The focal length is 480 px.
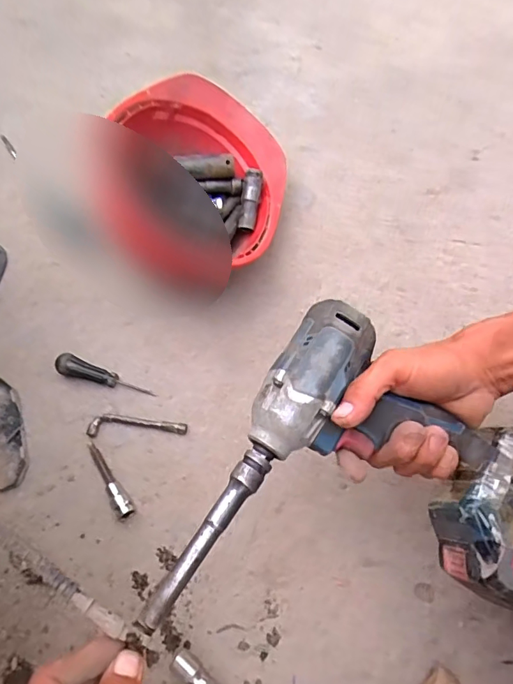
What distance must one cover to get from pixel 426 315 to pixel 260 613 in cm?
39.1

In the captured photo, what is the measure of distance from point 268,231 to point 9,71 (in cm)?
59.1

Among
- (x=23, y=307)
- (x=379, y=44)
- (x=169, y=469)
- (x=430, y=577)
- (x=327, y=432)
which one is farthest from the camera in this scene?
(x=379, y=44)

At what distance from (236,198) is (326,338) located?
344 mm

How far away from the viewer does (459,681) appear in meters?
0.45

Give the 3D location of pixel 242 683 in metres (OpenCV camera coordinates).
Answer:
(-0.013, 0.324, 0.460)

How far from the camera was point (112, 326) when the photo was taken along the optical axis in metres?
0.62

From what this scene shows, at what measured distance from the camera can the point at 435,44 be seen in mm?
788

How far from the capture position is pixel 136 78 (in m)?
0.83

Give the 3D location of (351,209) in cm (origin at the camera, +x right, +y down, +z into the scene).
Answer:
(13.6, -18.8, 68.7)

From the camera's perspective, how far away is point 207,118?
2.044ft

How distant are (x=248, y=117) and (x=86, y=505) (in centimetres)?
51.8

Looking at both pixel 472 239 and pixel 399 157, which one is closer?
pixel 472 239

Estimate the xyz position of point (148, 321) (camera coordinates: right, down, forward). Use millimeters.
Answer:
(-138, -27, 622)

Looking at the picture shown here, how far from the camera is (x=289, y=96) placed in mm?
770

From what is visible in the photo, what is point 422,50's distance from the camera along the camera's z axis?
2.610 feet

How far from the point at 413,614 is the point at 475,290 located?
0.39 m

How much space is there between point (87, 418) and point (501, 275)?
0.55 meters

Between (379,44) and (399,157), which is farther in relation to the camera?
(379,44)

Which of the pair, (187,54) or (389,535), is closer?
(389,535)

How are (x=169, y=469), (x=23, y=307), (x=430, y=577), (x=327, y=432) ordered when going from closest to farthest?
(x=327, y=432) < (x=430, y=577) < (x=169, y=469) < (x=23, y=307)

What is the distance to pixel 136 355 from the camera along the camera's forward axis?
603 millimetres

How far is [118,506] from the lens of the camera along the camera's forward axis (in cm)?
51.7
